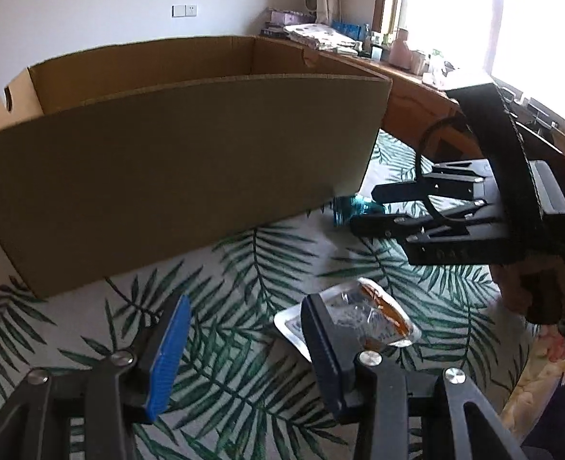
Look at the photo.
| the open cardboard box at <172, 165> observed depth | 0.15 meters. |
| depth to the surface at <190, 58> | 0.31 meters. |
| the surface at <43, 366> to the wooden desk at <408, 98> dist | 1.48 meters. |
| closer: the surface at <231, 278> or the wooden desk at <408, 98> | The surface at <231, 278>. |
| measured depth of the leaf-print bed cover at <229, 387> | 0.14 meters. |
| the surface at <386, 154> z-depth | 0.39 meters. |
| closer to camera (the surface at <403, 199> vs the surface at <257, 289>) | The surface at <257, 289>. |
| measured depth of the surface at <43, 366> | 0.12 meters. |
